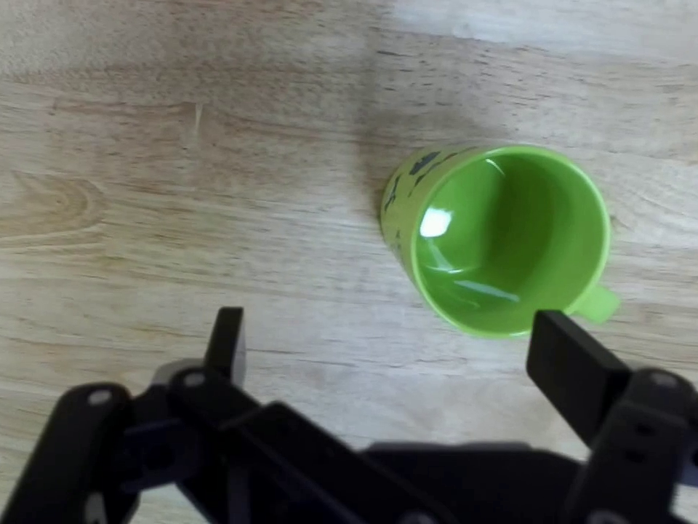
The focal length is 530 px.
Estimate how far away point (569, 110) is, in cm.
30.6
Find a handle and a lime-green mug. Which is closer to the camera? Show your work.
Handle: pixel (599, 303), depth ≈ 25.5 cm
Lime-green mug: pixel (496, 224), depth ≈ 31.4 cm
Comparison: 25.5 < 31.4
Closer: handle
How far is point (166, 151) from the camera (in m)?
0.316
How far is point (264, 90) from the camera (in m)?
0.306
